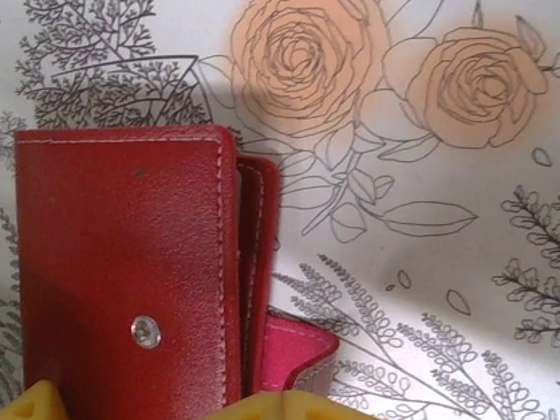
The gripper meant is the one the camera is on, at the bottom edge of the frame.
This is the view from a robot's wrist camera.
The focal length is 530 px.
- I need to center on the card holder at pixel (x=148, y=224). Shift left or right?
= left
